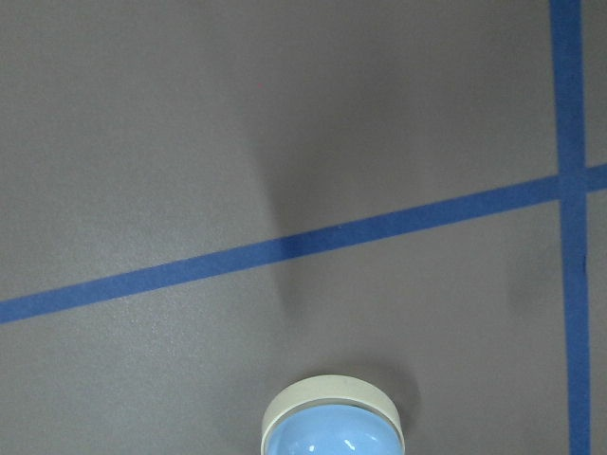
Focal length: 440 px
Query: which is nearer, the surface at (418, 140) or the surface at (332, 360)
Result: the surface at (418, 140)
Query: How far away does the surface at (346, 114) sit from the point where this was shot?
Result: 16.2 centimetres
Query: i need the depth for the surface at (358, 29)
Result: 15.1 centimetres
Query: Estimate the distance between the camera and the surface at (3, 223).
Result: 17.8 centimetres
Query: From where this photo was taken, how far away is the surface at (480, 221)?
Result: 17.8 centimetres
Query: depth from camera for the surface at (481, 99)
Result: 16.0 centimetres
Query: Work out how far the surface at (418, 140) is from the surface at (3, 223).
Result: 16.9 centimetres
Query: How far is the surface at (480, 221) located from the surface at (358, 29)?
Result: 8.8 centimetres
